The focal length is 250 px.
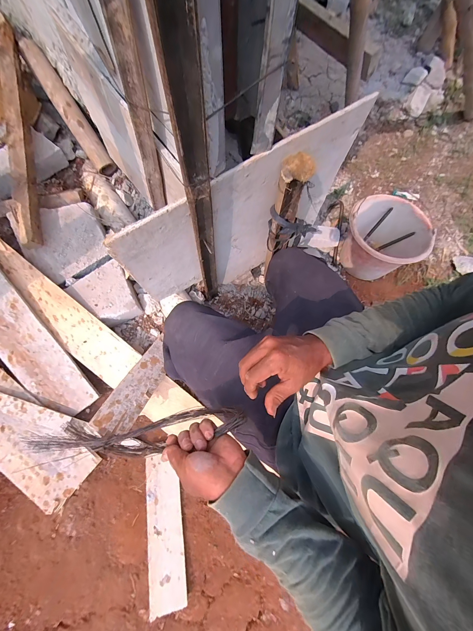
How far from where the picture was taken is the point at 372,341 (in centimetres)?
35.3

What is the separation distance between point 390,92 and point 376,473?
1.700 meters

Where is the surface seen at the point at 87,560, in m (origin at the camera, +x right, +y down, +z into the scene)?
(-0.301, 0.496, 0.509)

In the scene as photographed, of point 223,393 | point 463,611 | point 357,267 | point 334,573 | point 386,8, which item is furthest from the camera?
point 386,8

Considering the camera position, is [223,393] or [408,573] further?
[223,393]

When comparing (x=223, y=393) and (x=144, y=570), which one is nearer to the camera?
(x=223, y=393)

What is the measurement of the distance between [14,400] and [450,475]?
0.750 metres

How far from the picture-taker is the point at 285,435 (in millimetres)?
401

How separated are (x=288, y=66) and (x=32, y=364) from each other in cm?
159.0

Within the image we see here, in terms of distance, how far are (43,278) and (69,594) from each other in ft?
2.155

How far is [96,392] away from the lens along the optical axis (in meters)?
0.613

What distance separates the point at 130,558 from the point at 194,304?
1.795 ft

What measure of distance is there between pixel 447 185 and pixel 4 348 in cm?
168.6

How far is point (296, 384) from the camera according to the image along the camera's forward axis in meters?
0.328

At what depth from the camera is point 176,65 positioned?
222 mm

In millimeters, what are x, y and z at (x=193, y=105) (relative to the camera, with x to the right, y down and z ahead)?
(-43, -212, 253)

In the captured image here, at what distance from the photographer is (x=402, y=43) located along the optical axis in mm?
1357

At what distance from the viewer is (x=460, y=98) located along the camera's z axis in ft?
3.980

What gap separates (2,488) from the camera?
20.34 inches

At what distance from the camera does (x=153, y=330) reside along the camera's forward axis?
0.689 m

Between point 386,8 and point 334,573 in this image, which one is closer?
point 334,573

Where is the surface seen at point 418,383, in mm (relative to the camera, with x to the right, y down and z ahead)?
(186, 69, 257)

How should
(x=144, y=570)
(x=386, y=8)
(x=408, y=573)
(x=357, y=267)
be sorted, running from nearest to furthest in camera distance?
(x=408, y=573) < (x=144, y=570) < (x=357, y=267) < (x=386, y=8)
